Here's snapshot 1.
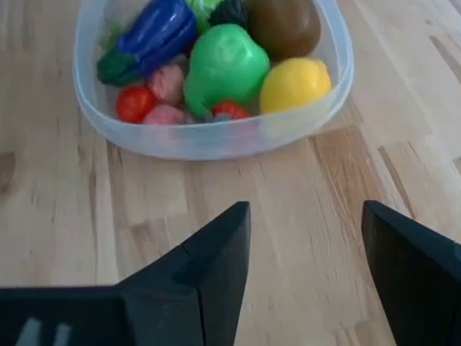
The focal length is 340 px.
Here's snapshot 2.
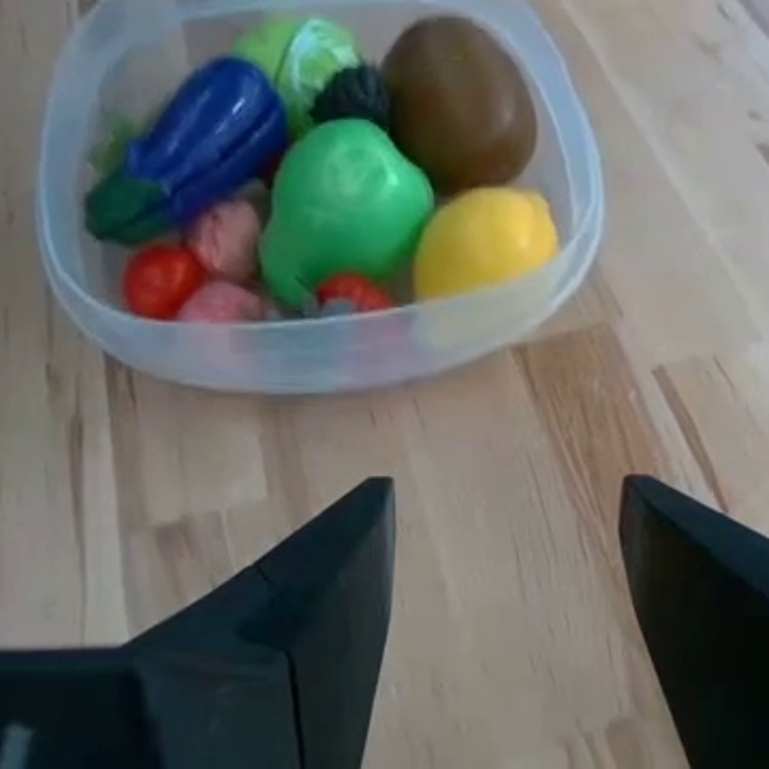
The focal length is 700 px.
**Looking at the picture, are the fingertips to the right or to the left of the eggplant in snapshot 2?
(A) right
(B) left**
(A) right

